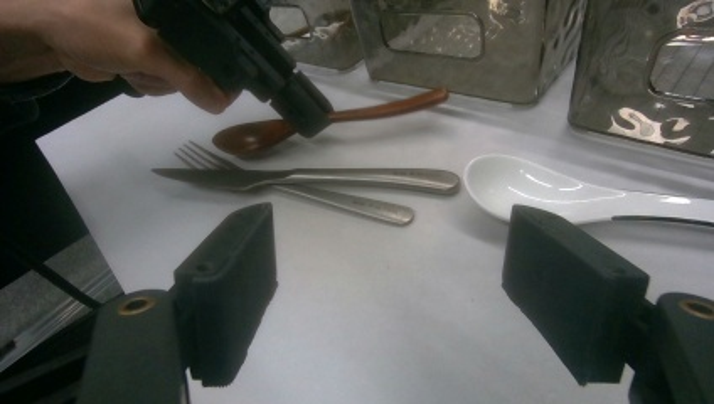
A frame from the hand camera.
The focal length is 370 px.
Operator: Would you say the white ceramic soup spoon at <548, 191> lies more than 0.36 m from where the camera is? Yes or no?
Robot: no
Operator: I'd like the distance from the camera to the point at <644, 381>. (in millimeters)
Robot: ~63 mm
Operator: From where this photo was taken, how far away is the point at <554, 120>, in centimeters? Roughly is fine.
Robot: ~23 cm
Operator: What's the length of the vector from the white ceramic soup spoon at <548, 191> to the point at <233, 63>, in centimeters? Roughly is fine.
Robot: ~18 cm
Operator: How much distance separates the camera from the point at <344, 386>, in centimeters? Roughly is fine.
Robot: ~15 cm
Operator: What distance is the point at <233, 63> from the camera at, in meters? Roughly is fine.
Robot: ~0.21 m
